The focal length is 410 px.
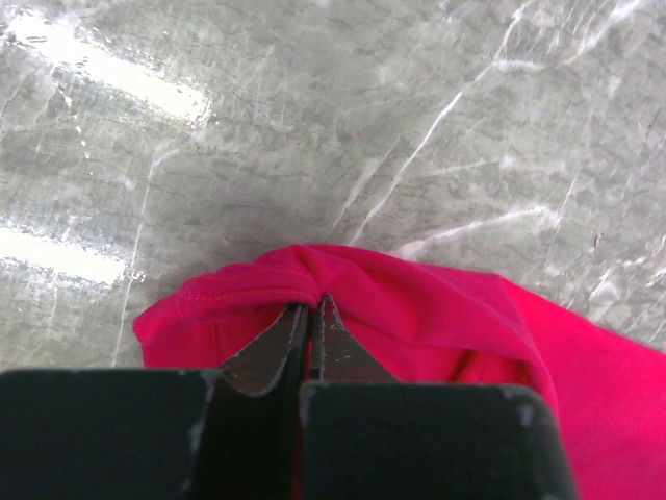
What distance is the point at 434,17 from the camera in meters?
0.167

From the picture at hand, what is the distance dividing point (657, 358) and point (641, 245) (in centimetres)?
7.8

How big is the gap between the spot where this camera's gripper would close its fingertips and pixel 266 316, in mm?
19

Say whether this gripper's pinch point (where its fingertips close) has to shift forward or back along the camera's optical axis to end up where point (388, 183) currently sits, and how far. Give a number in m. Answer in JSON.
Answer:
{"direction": "forward", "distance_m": 0.027}

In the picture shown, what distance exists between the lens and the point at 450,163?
0.605ft

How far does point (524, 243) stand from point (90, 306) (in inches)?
7.85

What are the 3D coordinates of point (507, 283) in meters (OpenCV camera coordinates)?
(0.089, 0.016, 0.206)

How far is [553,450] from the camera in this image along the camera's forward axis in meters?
0.031

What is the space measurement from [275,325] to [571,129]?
0.186 metres

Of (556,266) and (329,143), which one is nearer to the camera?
(329,143)

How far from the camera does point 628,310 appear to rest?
0.819 ft

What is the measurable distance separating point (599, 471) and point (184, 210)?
12.00 inches

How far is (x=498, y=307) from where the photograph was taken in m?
0.191

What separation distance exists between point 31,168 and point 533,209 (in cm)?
21.5

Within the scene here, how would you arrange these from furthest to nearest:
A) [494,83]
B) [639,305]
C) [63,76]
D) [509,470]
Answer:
[639,305] → [494,83] → [63,76] → [509,470]

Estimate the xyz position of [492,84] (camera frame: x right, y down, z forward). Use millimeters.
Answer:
(73, -76, 183)

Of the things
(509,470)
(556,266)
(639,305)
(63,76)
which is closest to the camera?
(509,470)

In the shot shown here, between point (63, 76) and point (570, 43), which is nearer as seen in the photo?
point (63, 76)

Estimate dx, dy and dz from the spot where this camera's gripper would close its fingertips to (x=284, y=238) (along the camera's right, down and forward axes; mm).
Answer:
(-13, -24, 16)

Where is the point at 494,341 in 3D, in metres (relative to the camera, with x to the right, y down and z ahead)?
(0.071, 0.039, 0.177)

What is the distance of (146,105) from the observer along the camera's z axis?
13.9cm

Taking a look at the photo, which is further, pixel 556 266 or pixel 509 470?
pixel 556 266

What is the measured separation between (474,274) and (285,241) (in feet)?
0.311

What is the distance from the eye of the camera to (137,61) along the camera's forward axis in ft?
0.443

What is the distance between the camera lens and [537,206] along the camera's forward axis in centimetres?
20.7

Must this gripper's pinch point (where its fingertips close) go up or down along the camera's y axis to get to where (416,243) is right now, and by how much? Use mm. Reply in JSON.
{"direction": "up", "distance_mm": 22}

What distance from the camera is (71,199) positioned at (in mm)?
137
